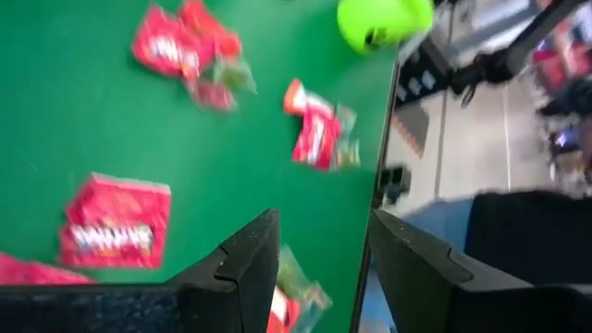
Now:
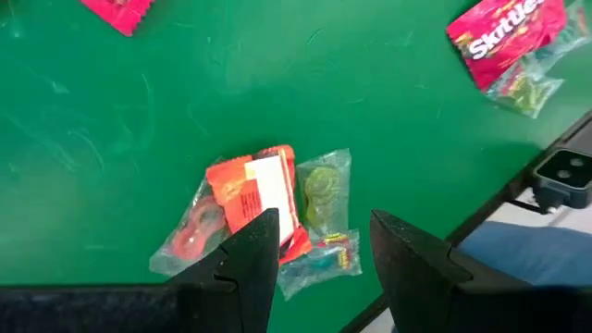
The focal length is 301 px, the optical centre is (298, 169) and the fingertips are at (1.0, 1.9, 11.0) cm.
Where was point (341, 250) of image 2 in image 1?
[315, 297]
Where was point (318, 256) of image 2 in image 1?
[306, 308]
